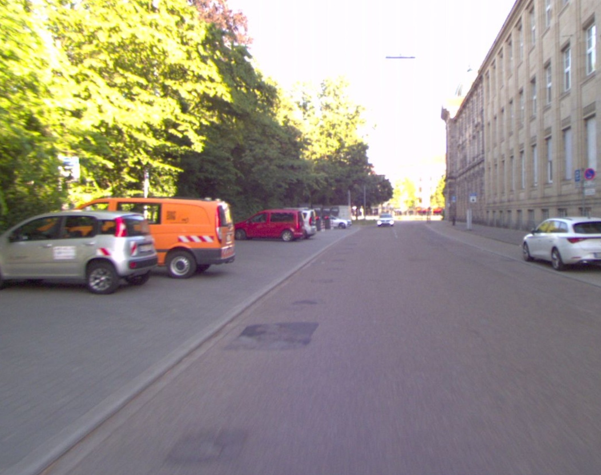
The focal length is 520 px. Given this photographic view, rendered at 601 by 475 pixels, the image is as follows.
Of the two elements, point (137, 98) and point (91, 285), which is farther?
point (137, 98)

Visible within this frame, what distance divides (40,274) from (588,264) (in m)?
12.3

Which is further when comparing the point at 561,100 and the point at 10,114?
the point at 561,100

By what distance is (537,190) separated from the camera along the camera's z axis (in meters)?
30.5

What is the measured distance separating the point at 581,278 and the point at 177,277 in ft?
32.3

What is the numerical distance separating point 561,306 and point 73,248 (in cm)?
897

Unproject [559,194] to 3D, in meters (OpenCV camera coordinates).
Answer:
(13.90, -2.31, 26.37)

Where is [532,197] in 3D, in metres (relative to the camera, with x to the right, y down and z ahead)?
(15.01, -2.55, 31.86)

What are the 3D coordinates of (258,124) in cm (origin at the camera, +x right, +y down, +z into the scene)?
(-154, -454, 2093)

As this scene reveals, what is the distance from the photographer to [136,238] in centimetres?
1042

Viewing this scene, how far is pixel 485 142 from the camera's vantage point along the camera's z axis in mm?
48904

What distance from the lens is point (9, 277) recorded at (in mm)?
10434

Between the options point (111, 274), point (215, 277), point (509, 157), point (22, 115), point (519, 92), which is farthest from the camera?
point (509, 157)

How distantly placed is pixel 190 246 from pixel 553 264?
957 centimetres

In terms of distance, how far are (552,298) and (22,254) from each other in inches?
397

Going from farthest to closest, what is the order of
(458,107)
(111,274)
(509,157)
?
(458,107)
(509,157)
(111,274)

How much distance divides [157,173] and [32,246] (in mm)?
12871

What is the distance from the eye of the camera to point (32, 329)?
790cm

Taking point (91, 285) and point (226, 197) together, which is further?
point (226, 197)

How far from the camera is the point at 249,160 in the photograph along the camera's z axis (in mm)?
31020

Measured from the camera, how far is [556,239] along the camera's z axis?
13488 millimetres

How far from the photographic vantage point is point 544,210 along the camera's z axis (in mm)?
29557

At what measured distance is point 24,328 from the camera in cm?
800
